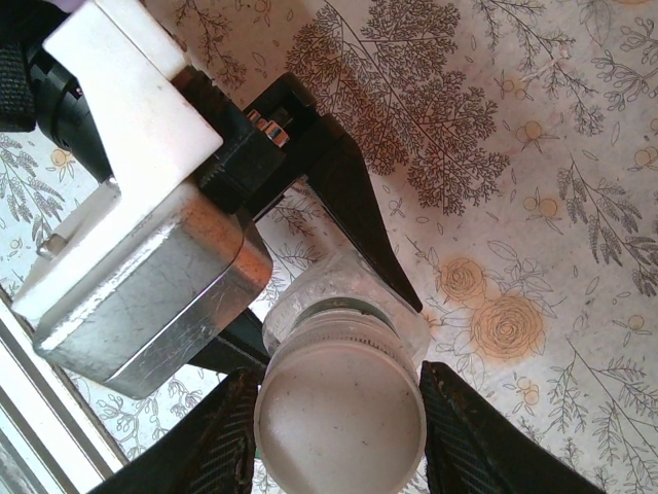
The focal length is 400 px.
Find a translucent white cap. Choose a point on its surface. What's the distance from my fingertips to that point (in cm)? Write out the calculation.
Where the fingertips would meet: pixel (338, 384), depth ≈ 9.6 cm
Translucent white cap: pixel (339, 427), depth ≈ 8.7 cm
Ahead = object depth − fingertip depth = 8.7 − 9.6 = -0.9 cm
Right of the fingertips ≈ 0.0 cm
Down from the fingertips ≈ 0.6 cm
Total distance = √(ahead² + right² + down²) = √((-0.9)² + 0.0² + 0.6²) = 1.1 cm
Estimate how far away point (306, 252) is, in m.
0.25
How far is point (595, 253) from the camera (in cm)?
24.1
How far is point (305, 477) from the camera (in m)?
0.09
